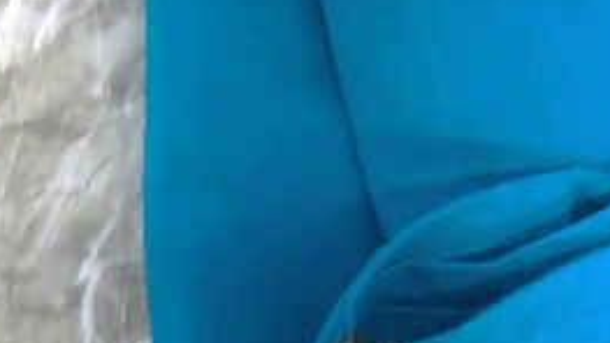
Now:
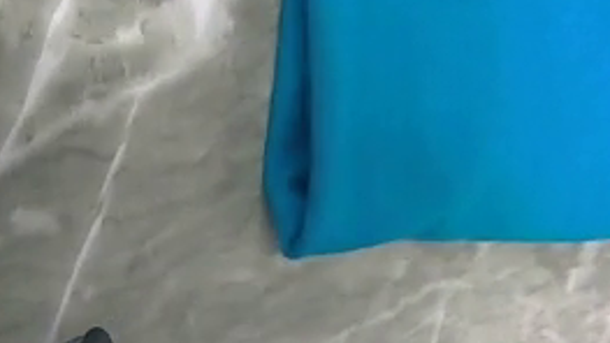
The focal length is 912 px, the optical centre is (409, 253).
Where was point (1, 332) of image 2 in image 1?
out of view
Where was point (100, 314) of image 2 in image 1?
out of view
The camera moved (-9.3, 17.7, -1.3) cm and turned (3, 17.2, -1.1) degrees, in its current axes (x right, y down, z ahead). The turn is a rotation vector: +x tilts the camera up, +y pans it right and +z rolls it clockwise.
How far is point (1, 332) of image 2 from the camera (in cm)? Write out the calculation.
Same point in image 1: out of view, so can't triangulate
Depth by eye ≈ 17.3 cm
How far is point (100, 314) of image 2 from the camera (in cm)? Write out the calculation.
Same point in image 1: out of view, so can't triangulate
Depth by eye ≈ 18.5 cm
